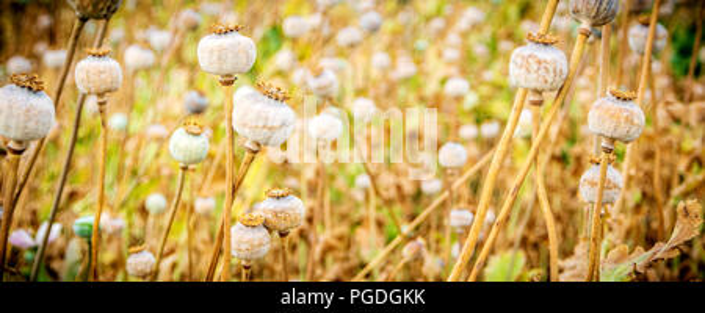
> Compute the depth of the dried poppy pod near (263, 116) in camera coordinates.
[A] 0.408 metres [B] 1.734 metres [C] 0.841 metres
A
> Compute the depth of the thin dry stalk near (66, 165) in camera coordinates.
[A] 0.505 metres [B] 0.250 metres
A
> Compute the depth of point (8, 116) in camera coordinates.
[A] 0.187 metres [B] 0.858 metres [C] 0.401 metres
C
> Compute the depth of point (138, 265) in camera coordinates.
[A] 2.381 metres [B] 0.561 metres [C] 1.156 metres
B
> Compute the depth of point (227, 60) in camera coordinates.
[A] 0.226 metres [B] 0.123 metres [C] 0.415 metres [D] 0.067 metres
C
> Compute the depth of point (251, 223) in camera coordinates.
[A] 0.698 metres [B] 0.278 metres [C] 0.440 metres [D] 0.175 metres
C
